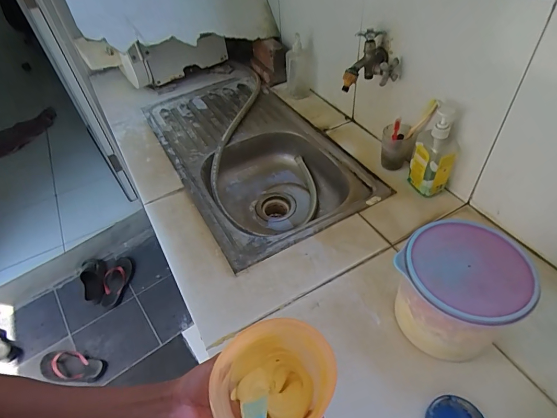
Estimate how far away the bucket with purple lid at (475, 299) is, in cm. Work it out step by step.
Opposite edges: (396, 292), (540, 291)
Real size ≈ 21.8 cm
Apparent size = √((540 − 396)² + (292 − 291)²) = 144 px
Focal length ≈ 350 px
Depth = focal length × real size / apparent size = 350 × 21.8 / 144 = 53.0 cm
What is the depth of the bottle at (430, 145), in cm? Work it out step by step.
Opposite edges: (450, 106), (421, 194)
Real size ≈ 19.5 cm
Apparent size = √((450 − 421)² + (194 − 106)²) = 93 px
Depth = focal length × real size / apparent size = 350 × 19.5 / 93 = 73.4 cm
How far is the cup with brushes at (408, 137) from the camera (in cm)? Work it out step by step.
Opposite edges: (432, 99), (393, 170)
Real size ≈ 18.4 cm
Apparent size = √((432 − 393)² + (170 − 99)²) = 81 px
Depth = focal length × real size / apparent size = 350 × 18.4 / 81 = 79.5 cm
